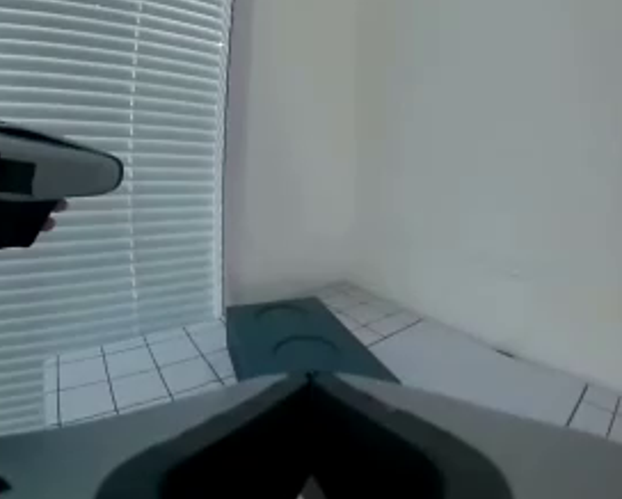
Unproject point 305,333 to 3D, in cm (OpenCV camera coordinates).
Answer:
(-0.7, 10.9, 44.9)

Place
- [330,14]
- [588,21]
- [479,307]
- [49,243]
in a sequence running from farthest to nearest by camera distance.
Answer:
[330,14] → [479,307] → [49,243] → [588,21]

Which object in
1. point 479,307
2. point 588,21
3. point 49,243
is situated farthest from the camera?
point 479,307

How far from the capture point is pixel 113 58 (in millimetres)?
441

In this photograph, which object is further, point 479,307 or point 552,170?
point 479,307

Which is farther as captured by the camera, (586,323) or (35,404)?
(35,404)

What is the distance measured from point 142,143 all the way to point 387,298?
1.783 ft

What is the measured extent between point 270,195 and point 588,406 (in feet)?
1.969

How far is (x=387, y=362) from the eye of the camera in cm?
49.8

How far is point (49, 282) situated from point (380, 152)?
63.5 centimetres

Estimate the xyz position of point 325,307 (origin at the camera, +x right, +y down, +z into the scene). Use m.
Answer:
(0.022, 0.088, 0.520)

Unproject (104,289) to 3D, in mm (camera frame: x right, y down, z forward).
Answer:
(-336, 71, 519)

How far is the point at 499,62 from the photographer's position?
0.449 meters

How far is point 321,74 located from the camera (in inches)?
25.16

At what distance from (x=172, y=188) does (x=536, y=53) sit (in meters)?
0.611

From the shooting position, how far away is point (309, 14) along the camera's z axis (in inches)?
23.25

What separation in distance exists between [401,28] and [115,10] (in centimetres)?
51.1

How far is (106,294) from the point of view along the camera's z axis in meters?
0.523

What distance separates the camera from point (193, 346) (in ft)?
1.698

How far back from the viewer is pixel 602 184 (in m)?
0.372

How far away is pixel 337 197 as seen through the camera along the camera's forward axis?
734 millimetres

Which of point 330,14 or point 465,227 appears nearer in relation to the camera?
point 465,227

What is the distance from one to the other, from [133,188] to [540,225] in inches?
24.64
